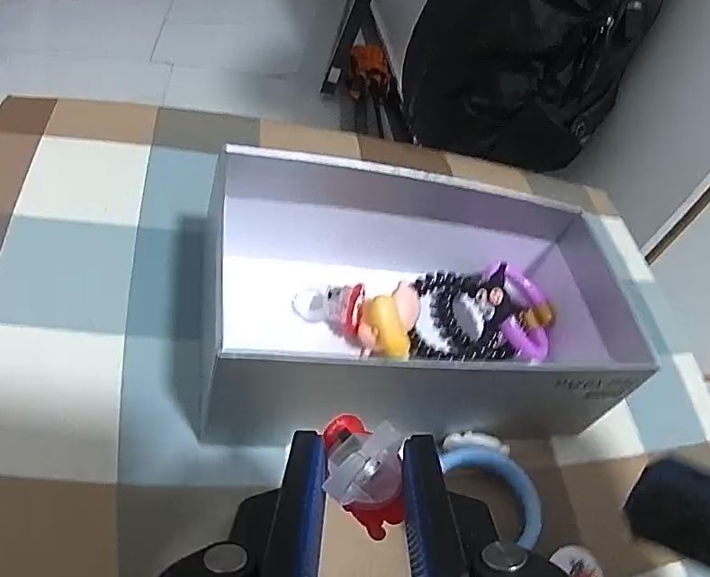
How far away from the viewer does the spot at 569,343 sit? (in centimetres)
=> It's 26.7cm away.
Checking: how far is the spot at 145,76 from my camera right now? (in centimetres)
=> 104.0cm from the camera.
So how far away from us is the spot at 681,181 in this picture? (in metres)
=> Around 0.457m.
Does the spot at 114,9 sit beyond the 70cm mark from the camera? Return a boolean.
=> true
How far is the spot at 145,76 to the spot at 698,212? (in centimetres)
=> It's about 102.8cm.
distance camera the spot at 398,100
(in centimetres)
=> Approximately 112.3cm.
